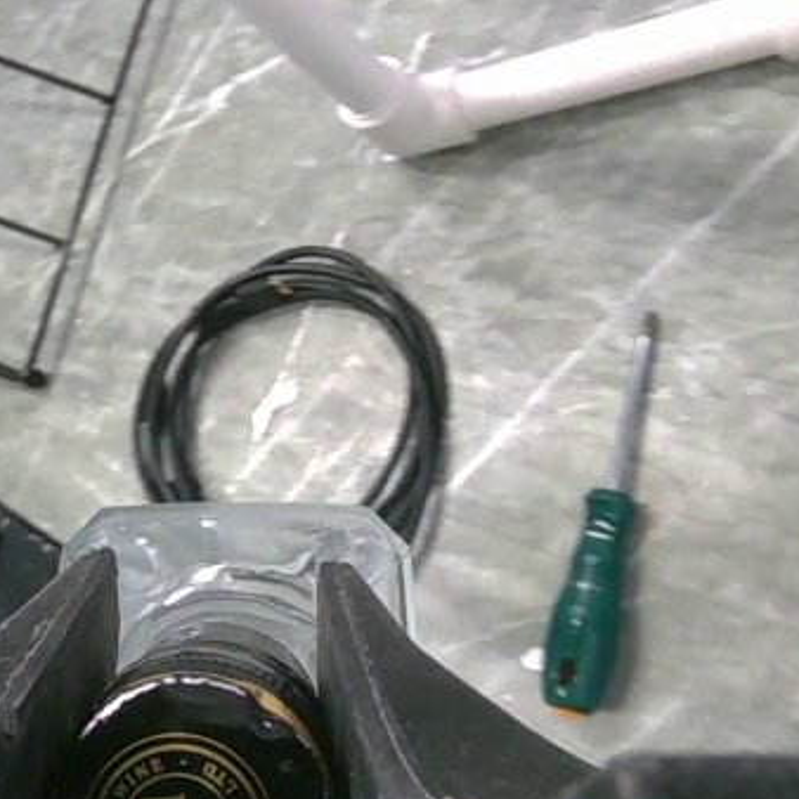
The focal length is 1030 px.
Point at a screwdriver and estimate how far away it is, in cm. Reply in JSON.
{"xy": [587, 618], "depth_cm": 38.5}
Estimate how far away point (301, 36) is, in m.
0.391
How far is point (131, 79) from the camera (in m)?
0.605
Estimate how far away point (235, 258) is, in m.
0.539
